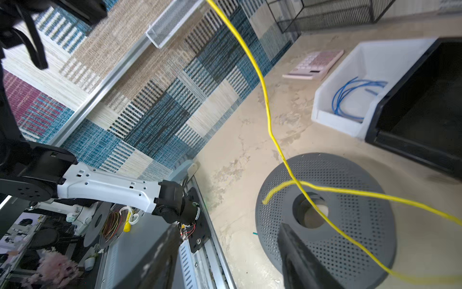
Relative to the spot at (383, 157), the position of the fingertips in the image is lower.
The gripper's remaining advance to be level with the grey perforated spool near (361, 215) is 92mm.
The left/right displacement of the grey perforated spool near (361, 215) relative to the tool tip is 182mm right.
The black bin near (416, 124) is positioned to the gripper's right.
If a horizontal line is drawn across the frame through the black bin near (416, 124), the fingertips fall below it.
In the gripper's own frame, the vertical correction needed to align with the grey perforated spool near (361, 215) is 94mm down.
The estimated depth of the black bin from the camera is 286mm.
